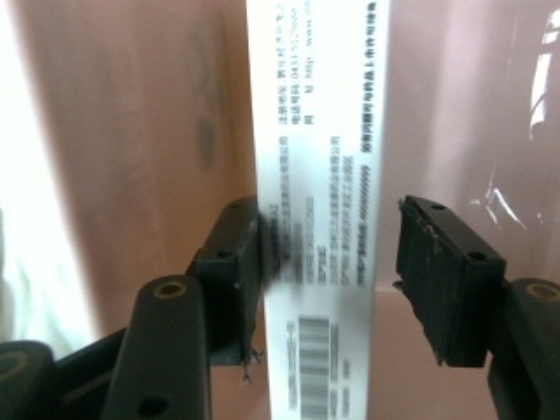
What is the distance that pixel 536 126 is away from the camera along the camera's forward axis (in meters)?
0.159

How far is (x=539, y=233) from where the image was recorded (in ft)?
0.576

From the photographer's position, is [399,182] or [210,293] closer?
[210,293]

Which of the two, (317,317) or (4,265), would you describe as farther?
(4,265)

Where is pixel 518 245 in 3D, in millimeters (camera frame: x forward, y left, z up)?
(180, -117, -18)

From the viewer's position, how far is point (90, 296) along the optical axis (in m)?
0.261

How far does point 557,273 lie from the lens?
182 millimetres

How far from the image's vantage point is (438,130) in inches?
6.59

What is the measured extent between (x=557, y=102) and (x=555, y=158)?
2.4 cm

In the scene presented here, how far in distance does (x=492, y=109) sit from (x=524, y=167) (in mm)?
31

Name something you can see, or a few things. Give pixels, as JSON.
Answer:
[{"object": "white printed carton", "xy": [319, 132]}]

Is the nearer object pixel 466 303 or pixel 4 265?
pixel 466 303

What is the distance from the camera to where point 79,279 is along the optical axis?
259 millimetres

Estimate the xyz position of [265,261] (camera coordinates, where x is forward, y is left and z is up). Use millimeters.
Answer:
(87, 3, -12)

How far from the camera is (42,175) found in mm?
230

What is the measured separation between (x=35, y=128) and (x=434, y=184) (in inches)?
8.42

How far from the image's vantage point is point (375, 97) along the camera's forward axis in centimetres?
7.3

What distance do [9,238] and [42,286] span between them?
38mm
